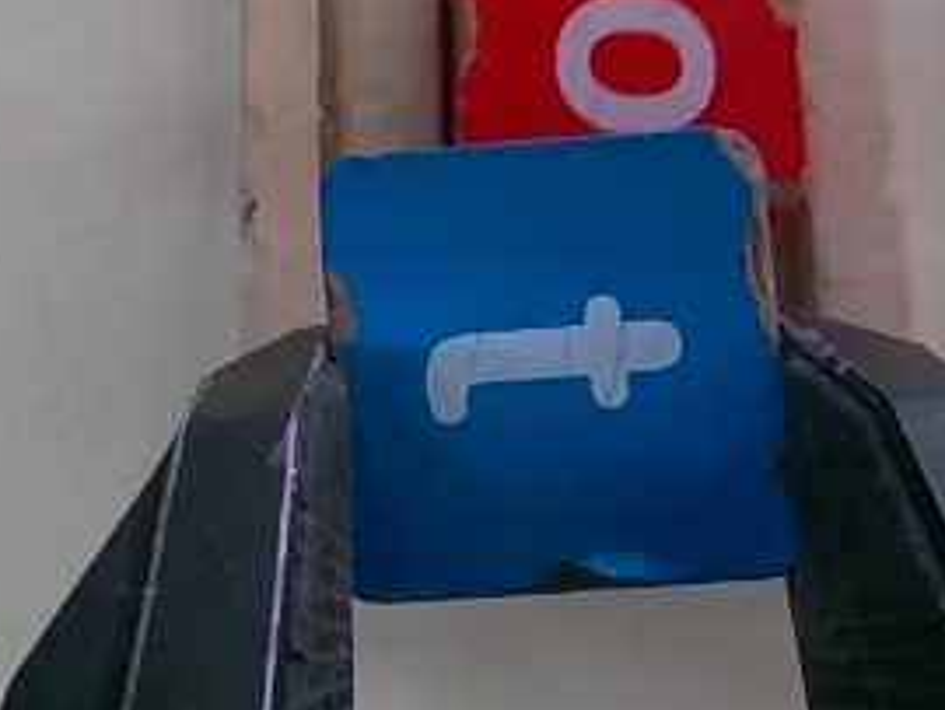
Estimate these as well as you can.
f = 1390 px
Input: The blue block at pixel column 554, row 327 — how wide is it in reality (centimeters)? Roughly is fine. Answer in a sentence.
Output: For the blue block at pixel column 554, row 327, the width is 3 centimeters.
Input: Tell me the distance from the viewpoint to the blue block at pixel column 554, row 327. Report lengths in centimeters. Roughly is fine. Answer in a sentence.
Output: Along the camera's viewing axis, the blue block at pixel column 554, row 327 is 9 centimeters out.
